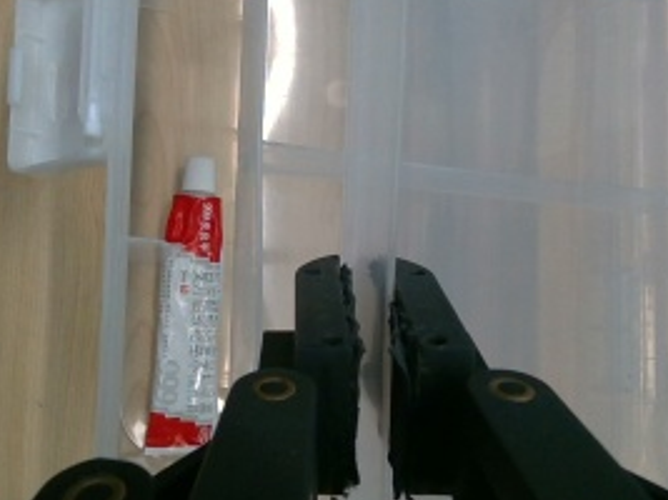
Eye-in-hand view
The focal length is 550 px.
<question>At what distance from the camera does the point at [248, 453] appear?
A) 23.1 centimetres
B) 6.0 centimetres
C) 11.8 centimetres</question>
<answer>B</answer>
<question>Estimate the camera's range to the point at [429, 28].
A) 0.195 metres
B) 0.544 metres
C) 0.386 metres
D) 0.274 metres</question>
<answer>A</answer>
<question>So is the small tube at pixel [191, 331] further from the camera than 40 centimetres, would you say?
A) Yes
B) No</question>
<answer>B</answer>
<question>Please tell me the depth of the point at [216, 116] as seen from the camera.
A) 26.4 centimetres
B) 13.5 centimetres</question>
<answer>A</answer>
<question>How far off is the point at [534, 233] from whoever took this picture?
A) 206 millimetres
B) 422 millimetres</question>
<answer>A</answer>
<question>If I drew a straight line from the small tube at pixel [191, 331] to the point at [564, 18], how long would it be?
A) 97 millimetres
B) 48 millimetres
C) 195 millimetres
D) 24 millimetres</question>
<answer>C</answer>
